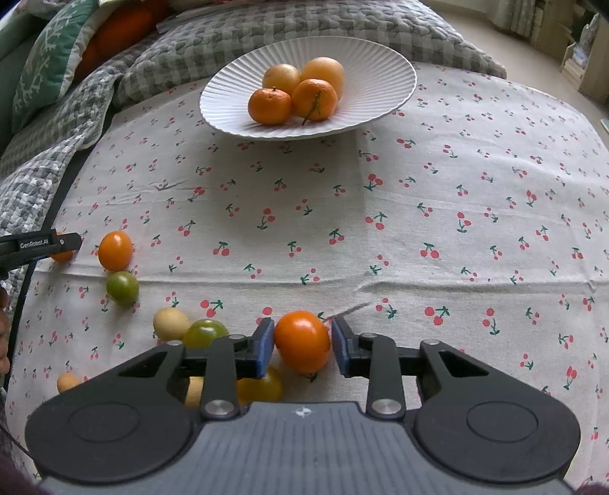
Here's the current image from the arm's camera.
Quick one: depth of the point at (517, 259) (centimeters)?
~17.0cm
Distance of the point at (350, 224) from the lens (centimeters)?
~19.9cm
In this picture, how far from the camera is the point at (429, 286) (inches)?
~6.8in
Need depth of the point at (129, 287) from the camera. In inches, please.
~7.5in
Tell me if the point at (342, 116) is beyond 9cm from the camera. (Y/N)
Y
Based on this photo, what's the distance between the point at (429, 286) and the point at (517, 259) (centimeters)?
~8.3cm
